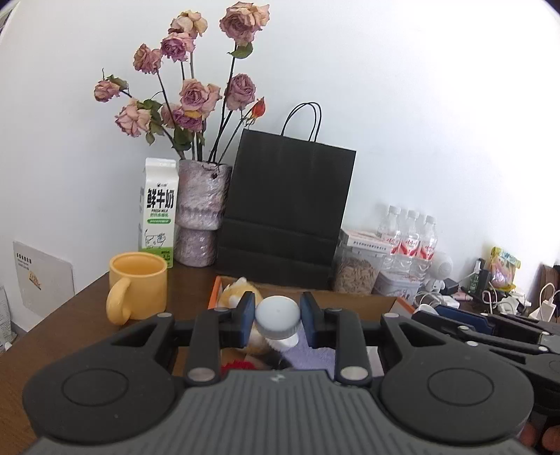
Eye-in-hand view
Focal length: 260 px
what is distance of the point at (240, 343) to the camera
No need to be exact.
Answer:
0.10m
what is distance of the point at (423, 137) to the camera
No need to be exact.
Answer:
0.63m
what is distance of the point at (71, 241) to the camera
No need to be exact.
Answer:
0.69m
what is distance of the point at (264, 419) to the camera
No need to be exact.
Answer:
0.04m
